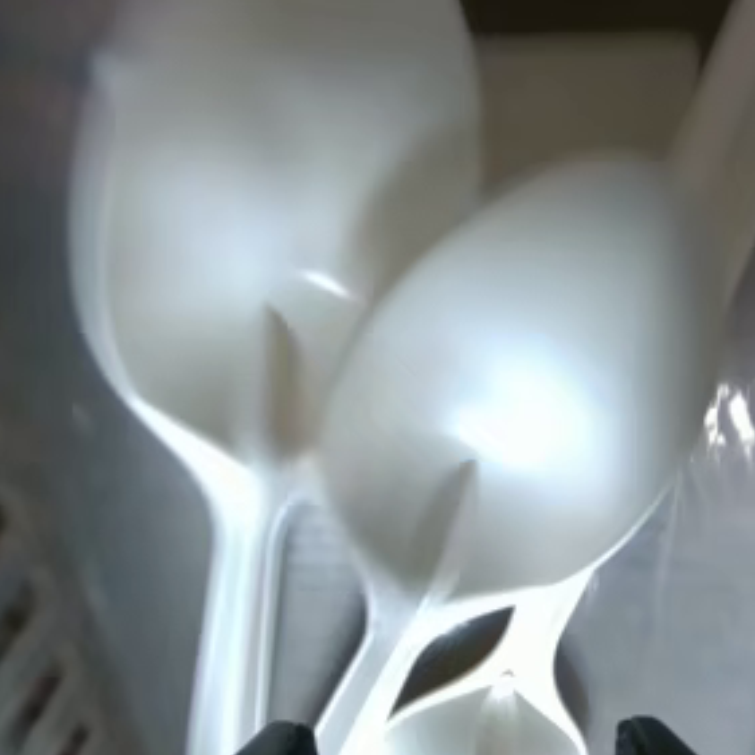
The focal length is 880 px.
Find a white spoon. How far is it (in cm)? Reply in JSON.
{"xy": [522, 390], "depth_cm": 9.3}
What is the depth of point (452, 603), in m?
0.108
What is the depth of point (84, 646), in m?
0.125
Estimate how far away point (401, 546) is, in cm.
10.3
